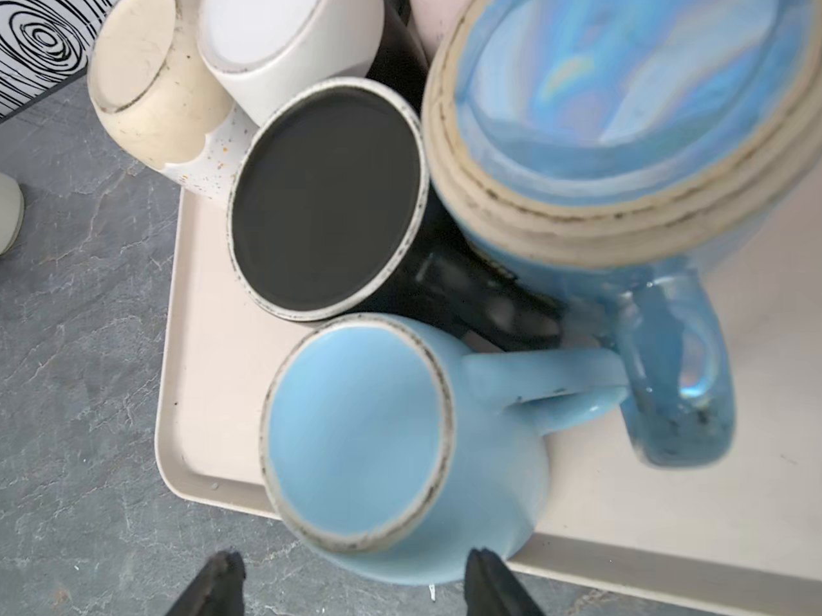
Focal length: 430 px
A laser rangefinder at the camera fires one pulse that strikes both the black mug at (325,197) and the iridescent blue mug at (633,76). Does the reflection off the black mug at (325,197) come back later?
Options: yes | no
yes
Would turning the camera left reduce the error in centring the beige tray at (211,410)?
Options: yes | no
yes
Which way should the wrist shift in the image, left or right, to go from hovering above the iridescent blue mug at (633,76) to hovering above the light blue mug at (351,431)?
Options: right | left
left
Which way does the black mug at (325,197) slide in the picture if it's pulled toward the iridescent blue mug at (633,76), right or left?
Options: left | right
right
